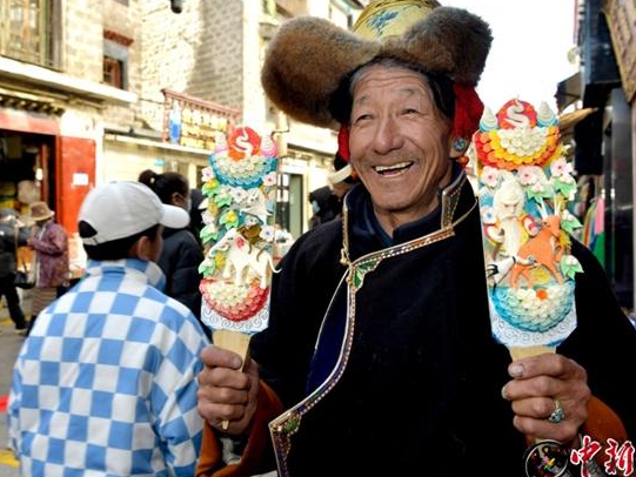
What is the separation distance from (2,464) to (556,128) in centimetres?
437

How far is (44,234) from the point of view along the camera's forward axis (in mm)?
7376

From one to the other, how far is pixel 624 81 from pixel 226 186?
763cm

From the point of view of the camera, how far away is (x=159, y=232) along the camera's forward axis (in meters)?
2.26

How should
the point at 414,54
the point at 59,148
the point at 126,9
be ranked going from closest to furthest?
the point at 414,54
the point at 59,148
the point at 126,9

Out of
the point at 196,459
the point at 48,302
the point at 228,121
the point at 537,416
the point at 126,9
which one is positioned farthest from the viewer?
the point at 228,121

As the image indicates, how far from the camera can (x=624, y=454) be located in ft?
4.31

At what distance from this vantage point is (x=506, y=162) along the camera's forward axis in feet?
4.29

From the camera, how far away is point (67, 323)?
1970mm

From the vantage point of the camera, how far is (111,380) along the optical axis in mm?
1897

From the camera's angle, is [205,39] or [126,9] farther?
[205,39]

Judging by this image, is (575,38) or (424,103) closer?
(424,103)

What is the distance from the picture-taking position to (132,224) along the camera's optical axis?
2118 mm

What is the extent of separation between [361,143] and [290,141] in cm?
2114

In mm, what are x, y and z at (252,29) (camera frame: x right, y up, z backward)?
(-2299, 7307, -19966)

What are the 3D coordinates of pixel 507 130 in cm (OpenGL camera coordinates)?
(43, 25, -130)

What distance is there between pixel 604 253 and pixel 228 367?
9.27m

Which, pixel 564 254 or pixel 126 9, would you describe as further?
pixel 126 9

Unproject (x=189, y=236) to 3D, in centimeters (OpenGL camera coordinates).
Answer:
(-83, 1, -374)

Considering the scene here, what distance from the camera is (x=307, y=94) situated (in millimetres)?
1896

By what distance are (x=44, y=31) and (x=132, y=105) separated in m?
3.37

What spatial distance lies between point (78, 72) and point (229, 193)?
12468 millimetres

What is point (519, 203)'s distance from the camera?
1301 mm
